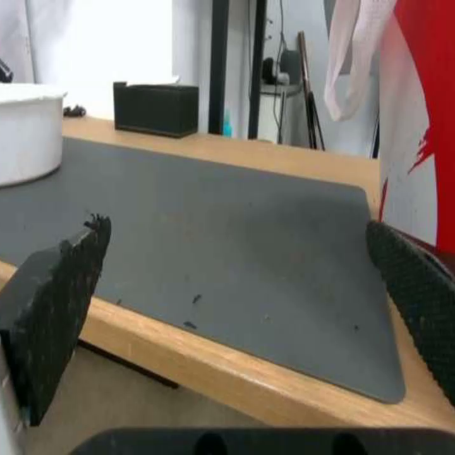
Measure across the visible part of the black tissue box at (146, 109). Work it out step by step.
Actual size ≈ 22.9 cm
Endpoints: (114, 108), (198, 112)
Apparent size = √((198 - 114)² + (112 - 108)²) = 84 px
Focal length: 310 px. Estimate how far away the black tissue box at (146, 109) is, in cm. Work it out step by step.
Depth = focal length × actual size / apparent size = 310 × 22.9 / 84 = 84.5 cm
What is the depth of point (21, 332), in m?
0.079
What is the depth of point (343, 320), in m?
0.253
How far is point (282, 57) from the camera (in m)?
2.539
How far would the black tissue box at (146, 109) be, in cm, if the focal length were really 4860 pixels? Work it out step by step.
Depth = focal length × actual size / apparent size = 4860 × 22.9 / 84 = 1324.9 cm
